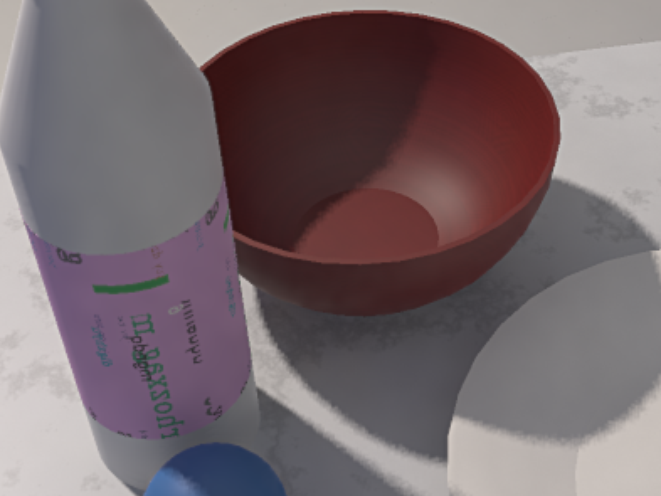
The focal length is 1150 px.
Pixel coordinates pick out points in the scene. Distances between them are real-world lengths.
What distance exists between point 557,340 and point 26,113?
0.278 meters

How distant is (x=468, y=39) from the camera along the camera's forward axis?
60.8 cm

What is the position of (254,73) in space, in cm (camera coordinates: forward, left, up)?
(62.2, 4.1, 9.5)

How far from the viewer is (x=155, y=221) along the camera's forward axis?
40.2 centimetres

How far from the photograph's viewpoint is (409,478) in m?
0.513

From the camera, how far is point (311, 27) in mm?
624

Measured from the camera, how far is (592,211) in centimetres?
62.5

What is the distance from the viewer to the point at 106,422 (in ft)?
1.599

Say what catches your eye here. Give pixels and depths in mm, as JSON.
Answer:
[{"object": "bowl", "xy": [377, 157], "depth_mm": 647}]

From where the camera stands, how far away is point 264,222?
2.026ft

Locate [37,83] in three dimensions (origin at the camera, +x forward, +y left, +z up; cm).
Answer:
(37.3, 9.4, 5.3)

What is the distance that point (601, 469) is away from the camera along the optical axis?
50.6 centimetres
